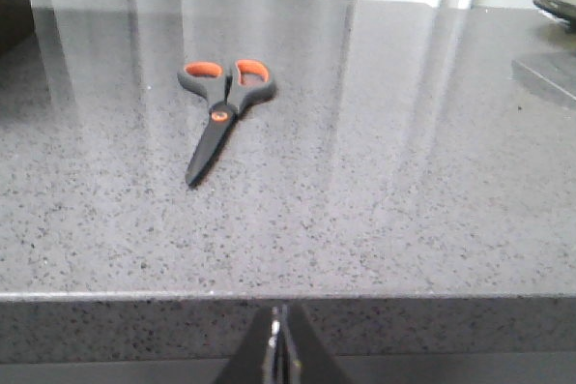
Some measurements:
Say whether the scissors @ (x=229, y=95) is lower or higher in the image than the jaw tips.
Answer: In the image, the scissors @ (x=229, y=95) appears higher than the jaw tips.
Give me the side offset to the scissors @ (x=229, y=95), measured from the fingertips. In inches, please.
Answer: 1.4 in to the left to line up with the scissors @ (x=229, y=95).
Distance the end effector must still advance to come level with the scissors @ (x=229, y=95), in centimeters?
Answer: About 26.1 cm along the axis.
